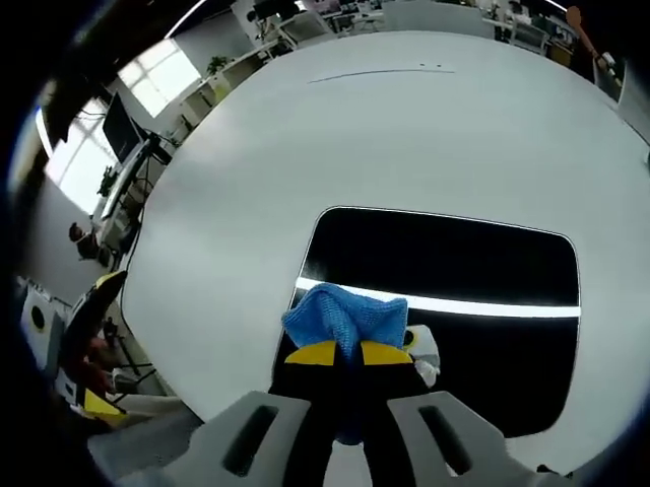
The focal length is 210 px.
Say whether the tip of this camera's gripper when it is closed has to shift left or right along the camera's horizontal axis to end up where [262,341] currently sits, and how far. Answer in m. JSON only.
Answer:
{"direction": "left", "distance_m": 0.072}

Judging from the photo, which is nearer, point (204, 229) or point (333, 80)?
point (204, 229)

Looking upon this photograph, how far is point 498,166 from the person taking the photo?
15.4 centimetres

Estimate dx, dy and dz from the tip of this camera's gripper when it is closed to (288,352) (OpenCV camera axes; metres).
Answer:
(-0.046, 0.023, 0.014)

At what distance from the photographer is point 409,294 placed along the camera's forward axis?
0.436 feet

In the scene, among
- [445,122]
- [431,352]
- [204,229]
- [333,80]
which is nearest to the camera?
[431,352]

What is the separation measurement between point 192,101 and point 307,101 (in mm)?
4728

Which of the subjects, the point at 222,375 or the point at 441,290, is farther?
the point at 222,375

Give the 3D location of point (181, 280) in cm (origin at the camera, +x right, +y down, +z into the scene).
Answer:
(-20.1, 4.3, 22.2)

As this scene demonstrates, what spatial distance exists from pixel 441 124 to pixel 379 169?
10.8 cm

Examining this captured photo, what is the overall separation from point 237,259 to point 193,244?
101 millimetres

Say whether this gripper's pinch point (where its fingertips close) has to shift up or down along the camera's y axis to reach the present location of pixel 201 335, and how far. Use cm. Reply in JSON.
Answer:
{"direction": "down", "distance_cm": 3.7}

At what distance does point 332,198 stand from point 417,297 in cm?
11.6

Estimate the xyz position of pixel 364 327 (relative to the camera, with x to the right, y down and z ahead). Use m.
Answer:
(0.014, 0.041, 0.105)

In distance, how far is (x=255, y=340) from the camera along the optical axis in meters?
0.158

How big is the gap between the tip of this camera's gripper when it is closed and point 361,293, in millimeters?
29

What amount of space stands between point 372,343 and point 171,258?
30.7cm

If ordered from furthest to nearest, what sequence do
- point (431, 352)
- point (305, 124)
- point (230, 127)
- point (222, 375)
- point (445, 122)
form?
point (230, 127), point (305, 124), point (445, 122), point (222, 375), point (431, 352)

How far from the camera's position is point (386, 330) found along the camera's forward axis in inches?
4.23

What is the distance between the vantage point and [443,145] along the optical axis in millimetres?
184

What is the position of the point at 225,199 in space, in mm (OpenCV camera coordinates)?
(-148, -64, 255)

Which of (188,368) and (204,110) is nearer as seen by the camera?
(188,368)

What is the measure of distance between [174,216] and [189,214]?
0.202ft

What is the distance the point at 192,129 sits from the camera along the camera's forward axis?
325.7 centimetres

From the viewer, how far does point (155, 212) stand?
35.5 cm

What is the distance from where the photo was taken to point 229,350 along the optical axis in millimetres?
161

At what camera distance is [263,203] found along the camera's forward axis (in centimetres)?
22.3
